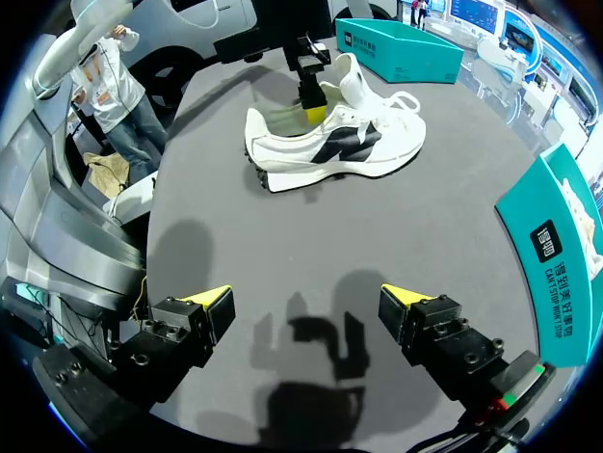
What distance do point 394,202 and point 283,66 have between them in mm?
584

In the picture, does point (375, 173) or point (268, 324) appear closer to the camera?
point (268, 324)

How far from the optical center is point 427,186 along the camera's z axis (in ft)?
0.891

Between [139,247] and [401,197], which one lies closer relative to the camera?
[401,197]

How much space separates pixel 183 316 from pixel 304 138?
0.222 metres

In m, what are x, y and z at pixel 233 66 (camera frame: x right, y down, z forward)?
(-0.282, -0.638, 0.605)

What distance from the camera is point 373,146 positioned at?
25.4 centimetres

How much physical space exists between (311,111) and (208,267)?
246mm

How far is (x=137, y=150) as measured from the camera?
2.953ft

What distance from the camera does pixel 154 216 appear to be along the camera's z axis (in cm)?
32.2

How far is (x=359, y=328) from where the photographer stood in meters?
0.209

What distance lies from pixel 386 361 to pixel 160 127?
157.6 cm

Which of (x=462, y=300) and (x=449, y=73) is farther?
(x=449, y=73)

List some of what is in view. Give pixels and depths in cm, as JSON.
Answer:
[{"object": "shoe", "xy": [331, 154], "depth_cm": 25.0}]

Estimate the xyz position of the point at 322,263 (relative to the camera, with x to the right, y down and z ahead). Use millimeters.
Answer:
(25, 46, 249)

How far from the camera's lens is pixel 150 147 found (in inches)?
40.73

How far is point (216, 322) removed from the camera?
0.088 metres

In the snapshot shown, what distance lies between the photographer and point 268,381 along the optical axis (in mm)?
193
